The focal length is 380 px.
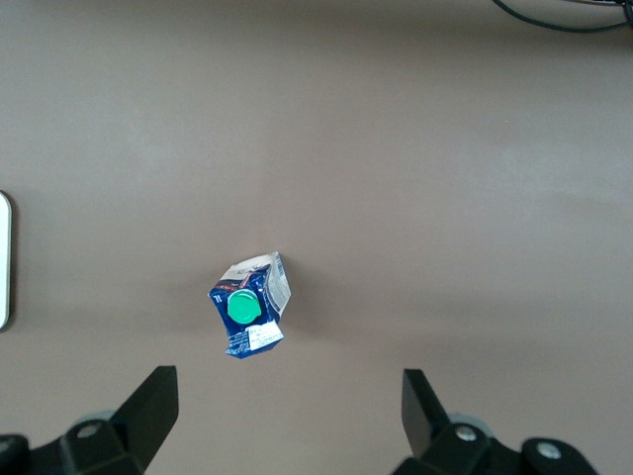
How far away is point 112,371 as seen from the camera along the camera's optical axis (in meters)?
0.592

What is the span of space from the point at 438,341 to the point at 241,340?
342 millimetres

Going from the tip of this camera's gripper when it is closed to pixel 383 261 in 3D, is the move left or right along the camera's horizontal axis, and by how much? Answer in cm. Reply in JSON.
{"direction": "right", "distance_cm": 10.9}

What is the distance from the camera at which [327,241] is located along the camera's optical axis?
22.88 inches

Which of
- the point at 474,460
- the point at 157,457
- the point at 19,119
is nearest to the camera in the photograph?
the point at 474,460

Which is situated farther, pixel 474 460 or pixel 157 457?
pixel 157 457

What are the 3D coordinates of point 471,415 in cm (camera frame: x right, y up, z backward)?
(24.5, -28.4, -61.2)

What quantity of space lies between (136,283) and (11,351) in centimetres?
22.4

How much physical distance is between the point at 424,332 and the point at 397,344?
47 mm

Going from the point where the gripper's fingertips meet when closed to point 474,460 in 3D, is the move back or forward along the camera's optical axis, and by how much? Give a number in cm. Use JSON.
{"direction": "back", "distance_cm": 6.9}

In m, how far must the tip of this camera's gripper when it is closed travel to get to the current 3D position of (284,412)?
0.492

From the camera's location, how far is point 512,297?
59.6cm

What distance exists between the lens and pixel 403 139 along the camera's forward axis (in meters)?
0.570

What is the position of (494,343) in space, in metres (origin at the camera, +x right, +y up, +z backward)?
(0.277, -0.166, -0.602)

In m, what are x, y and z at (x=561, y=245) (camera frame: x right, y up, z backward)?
(0.377, -0.011, -0.591)

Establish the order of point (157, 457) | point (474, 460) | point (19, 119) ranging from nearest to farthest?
1. point (474, 460)
2. point (19, 119)
3. point (157, 457)

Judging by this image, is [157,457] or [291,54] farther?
[157,457]

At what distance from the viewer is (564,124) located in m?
0.574

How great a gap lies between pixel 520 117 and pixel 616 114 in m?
0.148

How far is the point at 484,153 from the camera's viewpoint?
0.575 m

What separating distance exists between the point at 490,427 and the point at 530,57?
579mm

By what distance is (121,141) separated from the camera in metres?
0.560

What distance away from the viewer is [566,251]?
0.592 m

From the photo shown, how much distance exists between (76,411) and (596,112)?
0.926m

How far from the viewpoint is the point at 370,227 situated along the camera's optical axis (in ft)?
1.905

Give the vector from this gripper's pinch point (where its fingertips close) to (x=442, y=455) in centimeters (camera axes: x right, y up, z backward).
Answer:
(4.2, 0.5, 6.8)

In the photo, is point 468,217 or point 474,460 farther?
point 468,217
